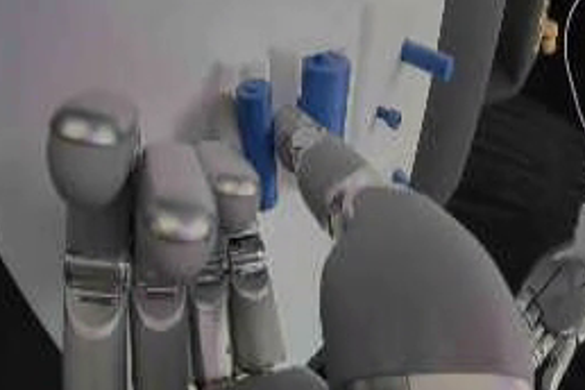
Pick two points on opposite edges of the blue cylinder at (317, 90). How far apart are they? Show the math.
Physical span ≈ 2.4 cm
Endpoints: (301, 89), (349, 94)
Span in the image = √((349 − 301)² + (94 − 89)²) = 48 px
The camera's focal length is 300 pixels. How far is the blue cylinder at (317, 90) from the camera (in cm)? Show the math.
Distance = focal length × physical span ÷ span in the image = 300 × 2.4 ÷ 48 = 15.0 cm
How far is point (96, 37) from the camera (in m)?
0.091
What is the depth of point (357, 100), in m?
0.214
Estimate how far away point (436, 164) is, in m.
0.487
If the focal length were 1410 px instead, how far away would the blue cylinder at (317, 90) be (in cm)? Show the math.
Distance = focal length × physical span ÷ span in the image = 1410 × 2.4 ÷ 48 = 70.5 cm
